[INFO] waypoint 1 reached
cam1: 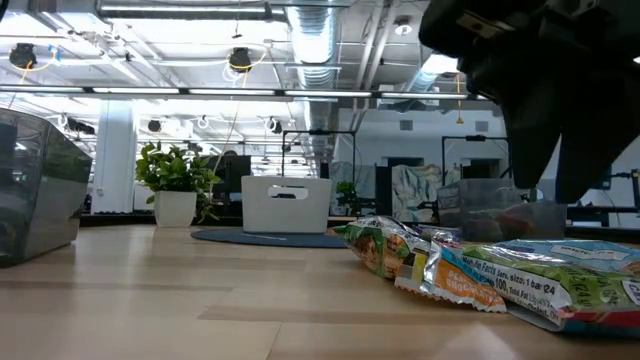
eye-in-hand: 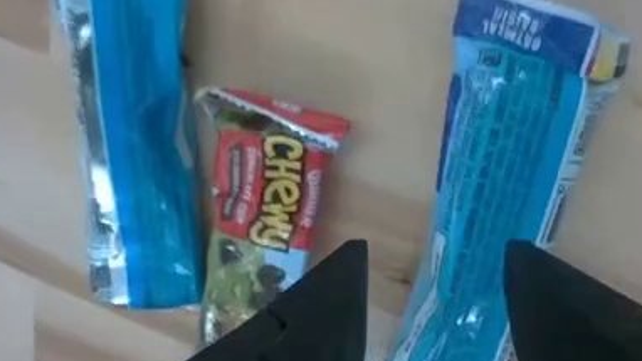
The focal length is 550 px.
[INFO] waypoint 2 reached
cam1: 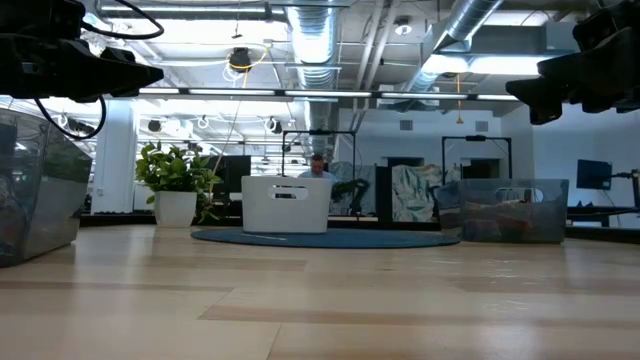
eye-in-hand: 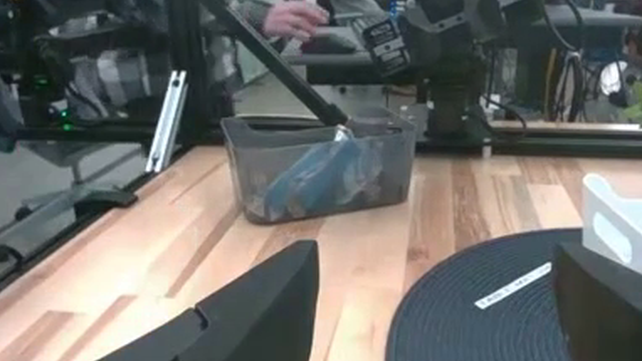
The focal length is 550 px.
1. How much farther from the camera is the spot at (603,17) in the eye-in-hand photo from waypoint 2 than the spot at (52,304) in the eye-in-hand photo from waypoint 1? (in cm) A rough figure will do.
87
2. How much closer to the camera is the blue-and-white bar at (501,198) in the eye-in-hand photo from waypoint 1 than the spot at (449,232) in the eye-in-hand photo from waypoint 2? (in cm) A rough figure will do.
40
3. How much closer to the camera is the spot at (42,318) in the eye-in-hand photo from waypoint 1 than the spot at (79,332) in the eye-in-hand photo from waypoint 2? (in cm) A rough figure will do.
18
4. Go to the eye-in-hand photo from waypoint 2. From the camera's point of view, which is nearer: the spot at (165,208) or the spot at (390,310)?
spot at (390,310)
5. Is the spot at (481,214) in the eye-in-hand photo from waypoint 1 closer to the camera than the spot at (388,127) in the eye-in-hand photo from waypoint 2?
Yep.
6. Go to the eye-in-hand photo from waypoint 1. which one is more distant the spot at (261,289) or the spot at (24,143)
spot at (24,143)
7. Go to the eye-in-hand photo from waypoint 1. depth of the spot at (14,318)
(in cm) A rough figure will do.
24
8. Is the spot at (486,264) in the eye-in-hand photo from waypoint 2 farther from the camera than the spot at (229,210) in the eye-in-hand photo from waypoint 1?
Yep.
